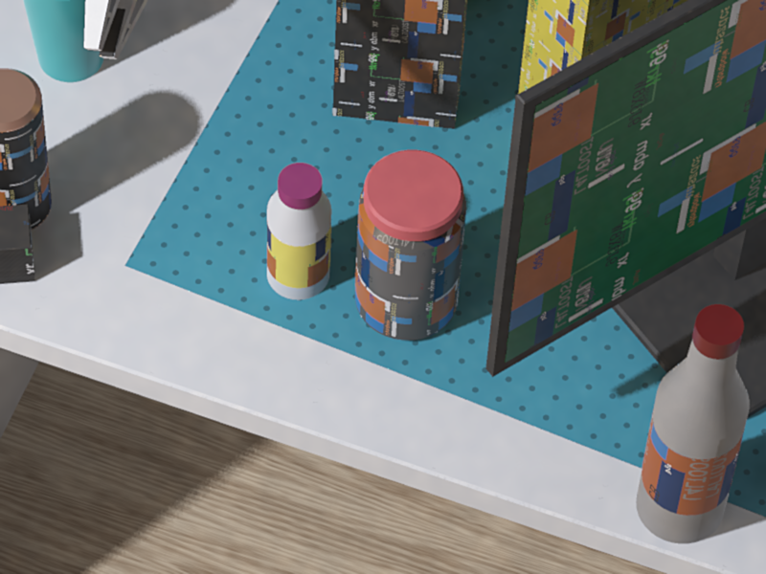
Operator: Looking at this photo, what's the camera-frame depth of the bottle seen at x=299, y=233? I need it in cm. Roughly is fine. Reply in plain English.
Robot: 229 cm from the camera.
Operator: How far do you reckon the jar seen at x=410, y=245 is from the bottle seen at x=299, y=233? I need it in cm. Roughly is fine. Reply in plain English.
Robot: Approximately 9 cm.
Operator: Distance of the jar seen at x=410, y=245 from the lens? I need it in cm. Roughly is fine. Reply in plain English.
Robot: That's 224 cm.
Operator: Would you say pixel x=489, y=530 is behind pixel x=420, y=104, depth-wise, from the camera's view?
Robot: yes
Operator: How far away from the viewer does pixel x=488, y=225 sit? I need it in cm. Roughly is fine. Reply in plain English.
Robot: I'd say 240 cm.
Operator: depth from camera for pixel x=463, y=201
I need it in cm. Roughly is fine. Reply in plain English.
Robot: It's about 227 cm away.
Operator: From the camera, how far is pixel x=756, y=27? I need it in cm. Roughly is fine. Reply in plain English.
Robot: I'd say 207 cm.
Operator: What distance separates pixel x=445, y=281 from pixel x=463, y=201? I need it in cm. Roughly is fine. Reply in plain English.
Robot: Around 6 cm.
